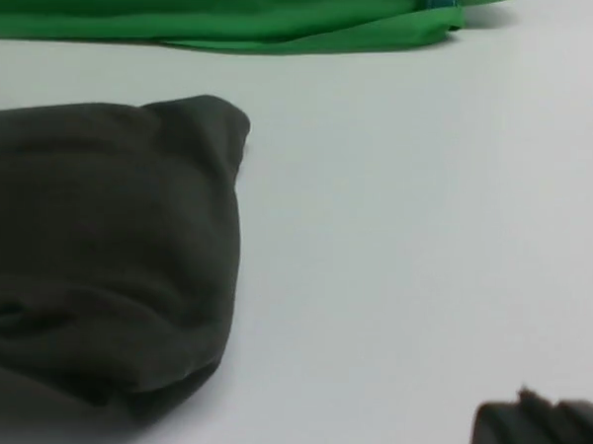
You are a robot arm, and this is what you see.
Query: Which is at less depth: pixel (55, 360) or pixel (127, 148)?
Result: Pixel (55, 360)
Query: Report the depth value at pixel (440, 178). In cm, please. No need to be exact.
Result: Approx. 51 cm
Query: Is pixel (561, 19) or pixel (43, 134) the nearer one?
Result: Pixel (43, 134)
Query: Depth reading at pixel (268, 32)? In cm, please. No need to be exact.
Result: Approx. 67 cm
